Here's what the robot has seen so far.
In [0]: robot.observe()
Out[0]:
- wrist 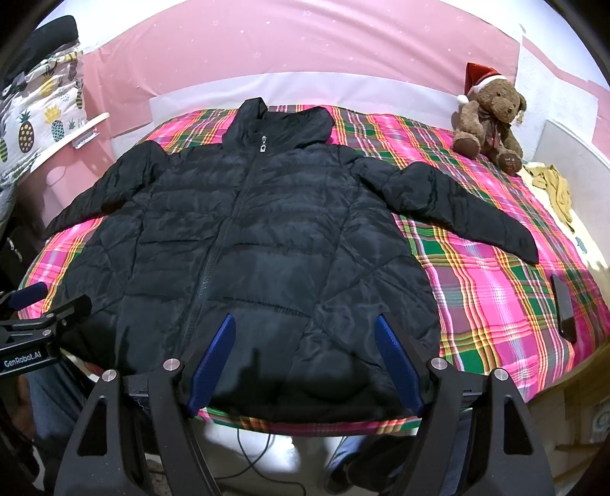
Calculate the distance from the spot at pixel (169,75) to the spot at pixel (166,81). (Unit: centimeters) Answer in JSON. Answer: {"estimate_cm": 3.2}
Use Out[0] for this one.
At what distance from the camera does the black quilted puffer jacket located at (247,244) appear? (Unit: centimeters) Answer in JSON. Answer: {"estimate_cm": 27.1}
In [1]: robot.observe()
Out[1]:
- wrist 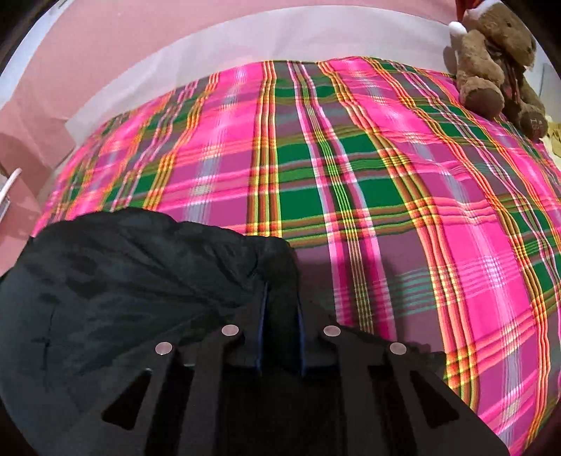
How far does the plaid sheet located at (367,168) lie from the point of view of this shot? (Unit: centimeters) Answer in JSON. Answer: {"estimate_cm": 19.4}
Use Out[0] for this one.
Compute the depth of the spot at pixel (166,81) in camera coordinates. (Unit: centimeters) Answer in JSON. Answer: {"estimate_cm": 69.8}
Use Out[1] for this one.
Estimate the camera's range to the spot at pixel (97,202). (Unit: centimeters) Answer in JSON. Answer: {"estimate_cm": 26.3}
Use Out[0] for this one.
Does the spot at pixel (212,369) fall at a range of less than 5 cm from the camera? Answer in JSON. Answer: {"estimate": false}
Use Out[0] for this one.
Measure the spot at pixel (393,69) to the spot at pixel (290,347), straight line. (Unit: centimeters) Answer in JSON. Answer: {"estimate_cm": 100.2}
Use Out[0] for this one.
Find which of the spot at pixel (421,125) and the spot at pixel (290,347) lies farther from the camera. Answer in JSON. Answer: {"estimate": "spot at pixel (421,125)"}
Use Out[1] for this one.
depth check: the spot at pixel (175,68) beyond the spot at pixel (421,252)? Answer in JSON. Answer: {"estimate": true}
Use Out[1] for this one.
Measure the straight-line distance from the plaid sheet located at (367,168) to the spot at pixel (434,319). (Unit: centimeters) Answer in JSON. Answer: {"estimate_cm": 15.1}
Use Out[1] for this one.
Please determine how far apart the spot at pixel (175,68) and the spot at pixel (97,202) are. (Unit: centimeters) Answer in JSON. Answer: {"estimate_cm": 44.6}
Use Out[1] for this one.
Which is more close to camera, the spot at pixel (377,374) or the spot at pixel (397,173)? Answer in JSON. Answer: {"estimate": "spot at pixel (377,374)"}
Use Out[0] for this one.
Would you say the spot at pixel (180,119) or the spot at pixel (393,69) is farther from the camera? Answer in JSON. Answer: {"estimate": "spot at pixel (180,119)"}
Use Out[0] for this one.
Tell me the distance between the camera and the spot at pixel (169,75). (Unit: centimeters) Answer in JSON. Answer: {"estimate_cm": 67.8}
